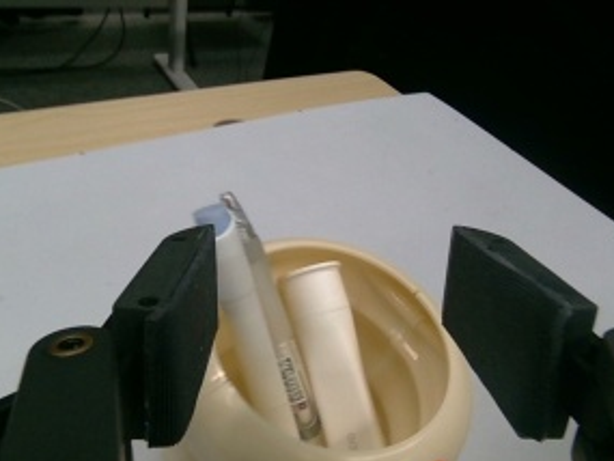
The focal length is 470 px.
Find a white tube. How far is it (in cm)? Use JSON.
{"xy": [330, 345], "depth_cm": 15.7}
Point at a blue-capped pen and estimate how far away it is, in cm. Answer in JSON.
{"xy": [238, 309], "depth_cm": 14.8}
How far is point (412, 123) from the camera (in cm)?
48.0
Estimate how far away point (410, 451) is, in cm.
12.9
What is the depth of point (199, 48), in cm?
193.8
